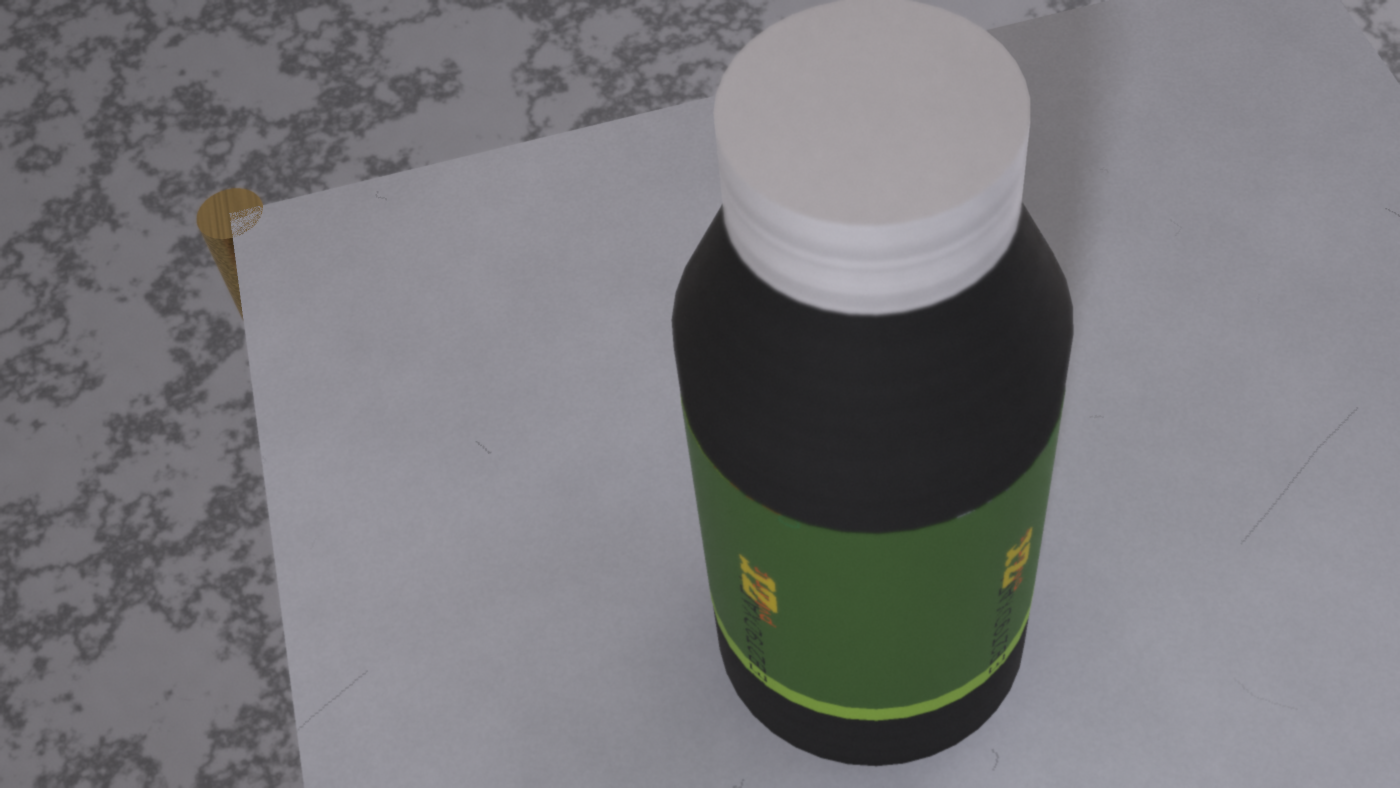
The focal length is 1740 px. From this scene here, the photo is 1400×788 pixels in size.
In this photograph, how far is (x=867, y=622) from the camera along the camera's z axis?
20.4 centimetres

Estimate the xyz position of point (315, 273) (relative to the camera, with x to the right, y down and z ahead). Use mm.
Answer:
(-66, -21, 298)

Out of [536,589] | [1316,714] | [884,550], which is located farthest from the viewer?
[536,589]

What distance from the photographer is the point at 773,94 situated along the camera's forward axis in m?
0.168

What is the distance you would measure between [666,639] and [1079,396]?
7.5cm

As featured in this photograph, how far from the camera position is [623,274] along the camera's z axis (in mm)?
292

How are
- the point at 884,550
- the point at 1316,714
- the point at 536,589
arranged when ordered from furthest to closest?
the point at 536,589, the point at 1316,714, the point at 884,550

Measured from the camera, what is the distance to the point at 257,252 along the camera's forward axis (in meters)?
0.301

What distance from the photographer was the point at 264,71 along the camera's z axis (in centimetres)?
222.2

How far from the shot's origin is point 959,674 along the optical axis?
221mm

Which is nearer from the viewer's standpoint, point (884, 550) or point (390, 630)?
point (884, 550)

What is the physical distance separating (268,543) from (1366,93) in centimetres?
162.2

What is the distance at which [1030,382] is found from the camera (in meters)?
0.180

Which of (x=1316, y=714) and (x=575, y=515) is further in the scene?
(x=575, y=515)

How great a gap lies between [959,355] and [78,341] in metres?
1.958

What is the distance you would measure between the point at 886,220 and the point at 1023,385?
1.24 inches

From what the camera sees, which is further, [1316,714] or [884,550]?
[1316,714]

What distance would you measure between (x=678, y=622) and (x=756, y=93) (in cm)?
10.6

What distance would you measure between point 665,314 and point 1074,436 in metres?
0.069

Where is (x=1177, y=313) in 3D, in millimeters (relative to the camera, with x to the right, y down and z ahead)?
(76, -13, 278)

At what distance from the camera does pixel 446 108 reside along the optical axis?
2.157 m

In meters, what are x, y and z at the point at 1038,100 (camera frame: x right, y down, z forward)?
(0.060, -0.052, 0.308)

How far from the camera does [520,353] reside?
0.284 metres
